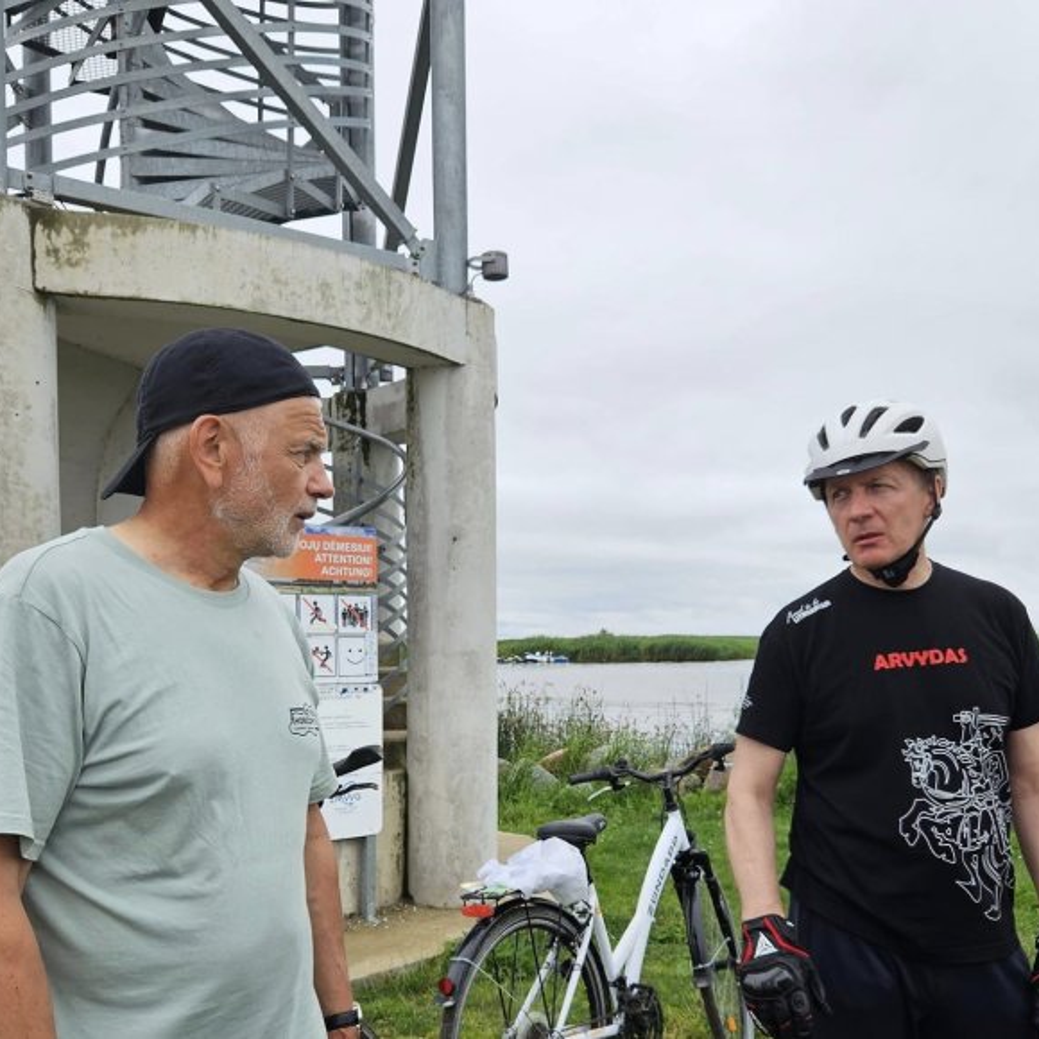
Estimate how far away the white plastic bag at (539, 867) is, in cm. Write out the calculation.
Edges: (476, 874), (589, 892)
Real size ~ 39.0 cm
Apparent size = sqrt((589 - 476)**2 + (892 - 874)**2) = 114 px
Focal length ~ 1260 px
Distance = focal length * real size / apparent size = 1260 * 39.0 / 114 = 431.1 cm
